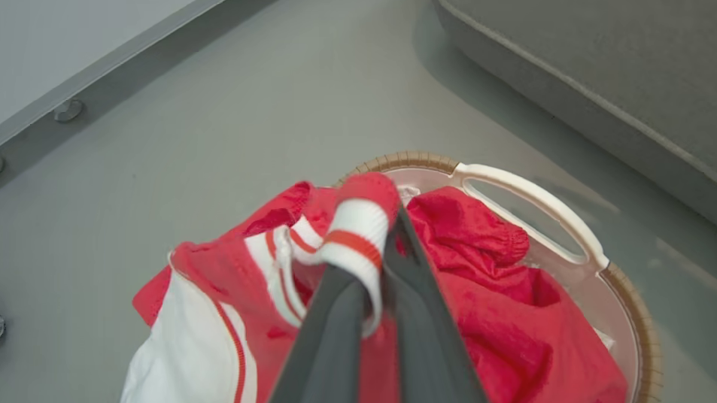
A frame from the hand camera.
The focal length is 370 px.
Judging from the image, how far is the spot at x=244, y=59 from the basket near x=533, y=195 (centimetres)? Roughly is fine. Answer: About 42 centimetres.
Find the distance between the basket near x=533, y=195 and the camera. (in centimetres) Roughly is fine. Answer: Somewhere near 23 centimetres.
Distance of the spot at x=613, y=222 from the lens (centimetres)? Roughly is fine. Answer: 40 centimetres, roughly.
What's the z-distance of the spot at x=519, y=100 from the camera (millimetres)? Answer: 466 millimetres, roughly.
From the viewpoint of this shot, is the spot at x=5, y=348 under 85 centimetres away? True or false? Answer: True.
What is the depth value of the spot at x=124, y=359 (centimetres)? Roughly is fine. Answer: The depth is 35 centimetres.
